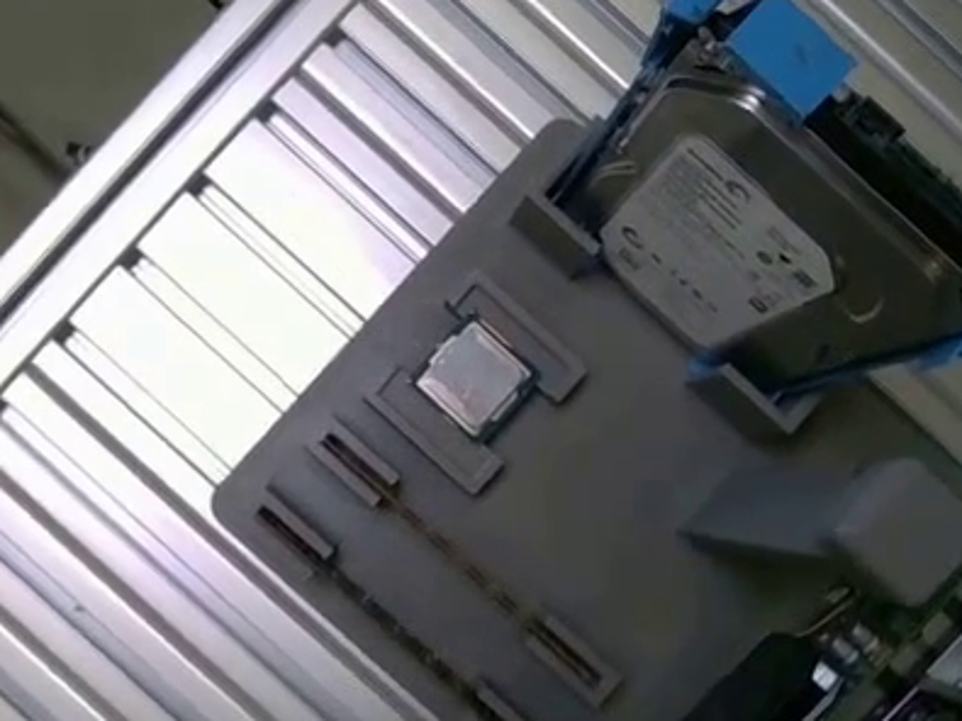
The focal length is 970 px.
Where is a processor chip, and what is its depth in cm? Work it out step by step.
Location: (476, 381)
Edges: (440, 345), (507, 413)
Size in pixels = √((507 − 440)² + (413 − 345)²) = 95 px
True size ≈ 3.5 cm
Depth = focal length × true size ÷ size in pixels = 970 × 3.5 ÷ 95 = 35.7 cm
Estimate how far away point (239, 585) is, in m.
0.379
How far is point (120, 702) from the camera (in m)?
0.380
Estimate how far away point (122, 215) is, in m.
0.376
